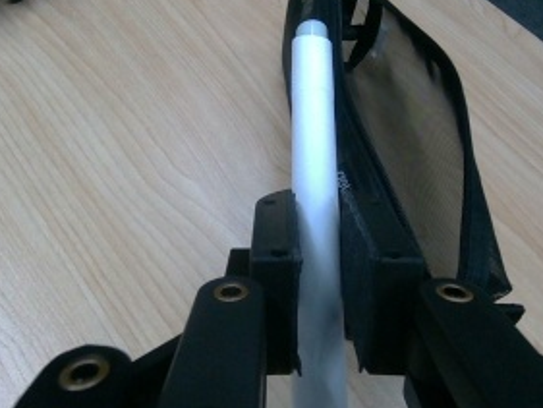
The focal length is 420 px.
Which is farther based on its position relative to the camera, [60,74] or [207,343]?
[60,74]

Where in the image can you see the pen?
[312, 122]

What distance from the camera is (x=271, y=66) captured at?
301 millimetres

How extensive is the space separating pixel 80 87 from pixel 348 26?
0.586 feet

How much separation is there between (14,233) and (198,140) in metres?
0.110

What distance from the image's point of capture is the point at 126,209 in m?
0.225

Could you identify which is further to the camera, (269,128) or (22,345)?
(269,128)

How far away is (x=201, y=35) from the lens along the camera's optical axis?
30.5cm

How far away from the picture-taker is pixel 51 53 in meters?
0.274

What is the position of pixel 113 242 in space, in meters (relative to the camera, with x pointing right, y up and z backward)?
(-0.081, -0.020, -0.215)

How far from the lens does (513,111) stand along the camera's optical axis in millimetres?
320

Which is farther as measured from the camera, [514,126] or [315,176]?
[514,126]

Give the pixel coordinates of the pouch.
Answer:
(416, 140)

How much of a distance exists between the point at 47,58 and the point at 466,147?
0.837 ft

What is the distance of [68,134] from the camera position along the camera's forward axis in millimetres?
244

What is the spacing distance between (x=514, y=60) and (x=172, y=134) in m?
0.294

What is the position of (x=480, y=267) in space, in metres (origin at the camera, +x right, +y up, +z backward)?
(0.082, -0.025, -0.164)

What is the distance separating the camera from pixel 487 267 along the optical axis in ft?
0.542

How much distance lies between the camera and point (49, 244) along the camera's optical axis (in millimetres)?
209
